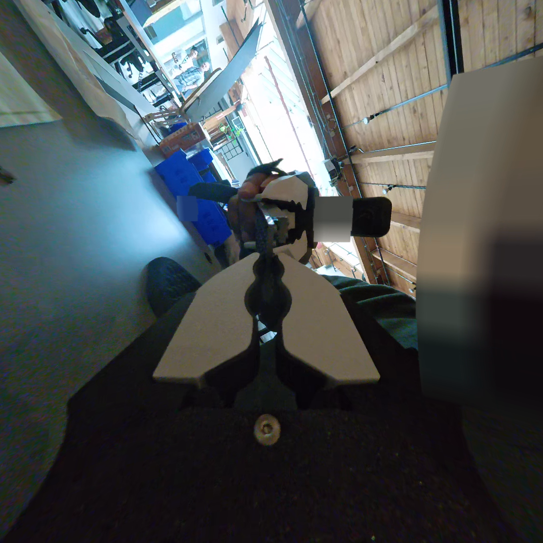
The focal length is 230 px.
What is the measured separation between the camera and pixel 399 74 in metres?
2.979

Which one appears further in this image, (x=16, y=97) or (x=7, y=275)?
(x=16, y=97)

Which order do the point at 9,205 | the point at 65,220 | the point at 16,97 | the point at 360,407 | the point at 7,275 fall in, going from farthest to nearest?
the point at 16,97, the point at 65,220, the point at 9,205, the point at 7,275, the point at 360,407

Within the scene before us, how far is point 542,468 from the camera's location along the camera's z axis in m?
0.160

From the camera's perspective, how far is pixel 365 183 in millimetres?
4855

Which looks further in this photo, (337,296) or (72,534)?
(337,296)

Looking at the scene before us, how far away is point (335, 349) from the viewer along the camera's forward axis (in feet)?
0.234

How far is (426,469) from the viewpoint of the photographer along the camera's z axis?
0.144 feet

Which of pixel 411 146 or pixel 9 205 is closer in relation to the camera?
pixel 9 205

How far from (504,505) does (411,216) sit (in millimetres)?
4861

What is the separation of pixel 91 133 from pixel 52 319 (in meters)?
0.345

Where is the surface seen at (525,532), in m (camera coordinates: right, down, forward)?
(0.156, 0.159, 0.139)

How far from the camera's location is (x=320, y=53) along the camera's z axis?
4.113 meters

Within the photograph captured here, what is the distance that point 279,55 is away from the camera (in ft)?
15.767

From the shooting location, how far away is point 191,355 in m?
0.069

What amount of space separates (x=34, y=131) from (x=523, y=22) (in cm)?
322.2

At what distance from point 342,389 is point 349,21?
192.19 inches

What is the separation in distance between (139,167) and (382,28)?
404.8 cm

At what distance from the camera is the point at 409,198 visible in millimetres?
3983

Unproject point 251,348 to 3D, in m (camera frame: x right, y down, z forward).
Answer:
(-0.006, 0.024, 0.071)

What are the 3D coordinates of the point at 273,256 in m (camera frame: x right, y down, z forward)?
(0.001, -0.008, 0.123)

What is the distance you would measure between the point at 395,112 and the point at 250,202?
13.983 feet

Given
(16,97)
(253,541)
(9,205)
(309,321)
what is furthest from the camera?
(16,97)
